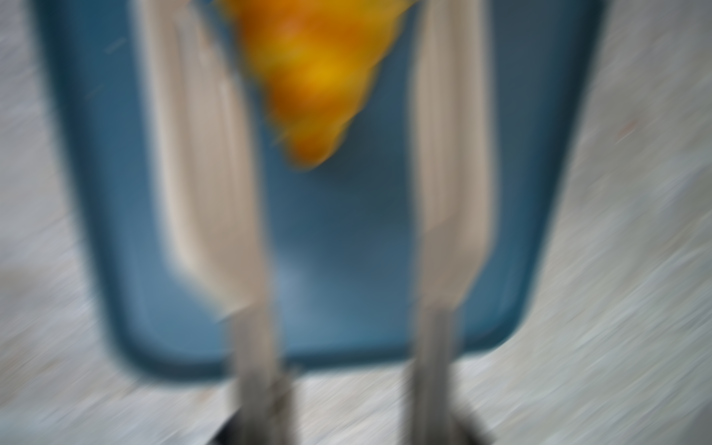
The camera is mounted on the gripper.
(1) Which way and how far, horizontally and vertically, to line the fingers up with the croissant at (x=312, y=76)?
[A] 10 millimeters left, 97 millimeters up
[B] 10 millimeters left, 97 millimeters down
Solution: A
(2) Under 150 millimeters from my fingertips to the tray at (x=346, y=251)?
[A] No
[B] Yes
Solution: B
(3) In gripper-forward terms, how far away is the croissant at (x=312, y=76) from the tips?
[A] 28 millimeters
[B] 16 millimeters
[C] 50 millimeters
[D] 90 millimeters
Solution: C
